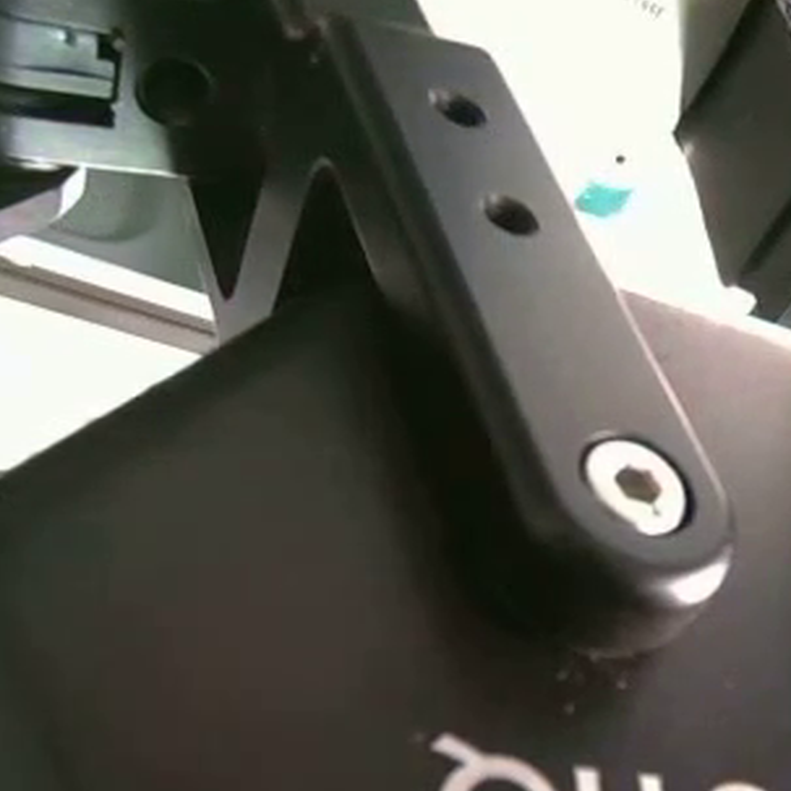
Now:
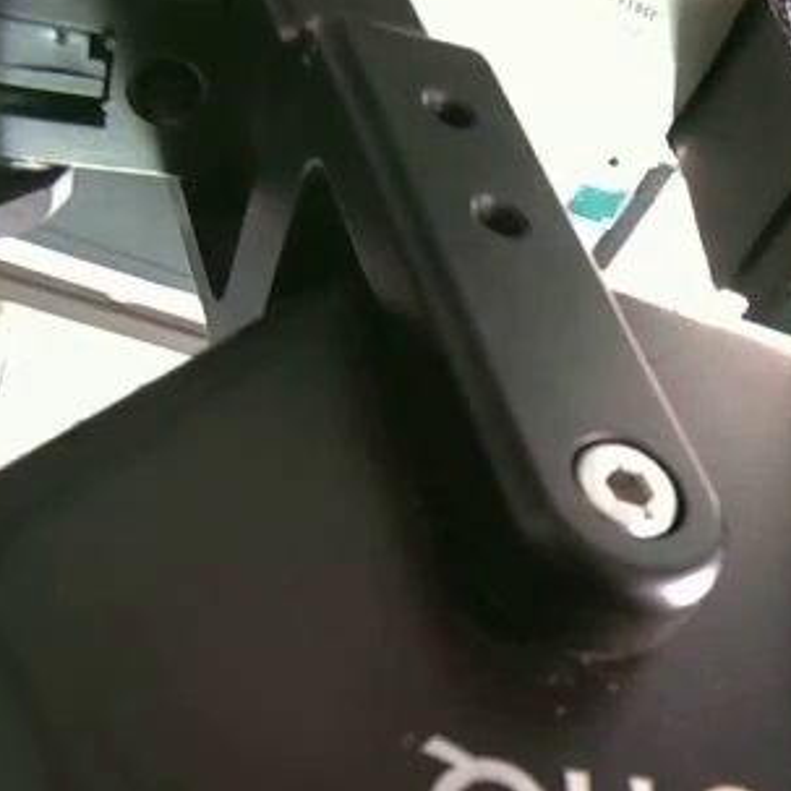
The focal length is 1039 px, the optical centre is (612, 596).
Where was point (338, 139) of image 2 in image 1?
on the gripper
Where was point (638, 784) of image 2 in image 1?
moved
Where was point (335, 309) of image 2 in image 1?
on the gripper
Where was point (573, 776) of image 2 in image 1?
moved
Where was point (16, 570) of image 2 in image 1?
on the gripper
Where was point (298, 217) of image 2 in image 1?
on the gripper
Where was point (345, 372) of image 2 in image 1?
on the gripper
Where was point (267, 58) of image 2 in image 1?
on the gripper
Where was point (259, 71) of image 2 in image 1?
on the gripper
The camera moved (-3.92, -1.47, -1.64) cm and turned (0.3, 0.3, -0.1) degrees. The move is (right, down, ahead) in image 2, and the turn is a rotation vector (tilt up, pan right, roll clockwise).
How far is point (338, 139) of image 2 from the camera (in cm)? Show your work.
Same point in image 1: it moves with the camera, so can't triangulate
Depth ≈ 8.1 cm
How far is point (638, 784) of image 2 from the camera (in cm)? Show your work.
Same point in image 1: it moved, so can't triangulate
Depth ≈ 6.2 cm
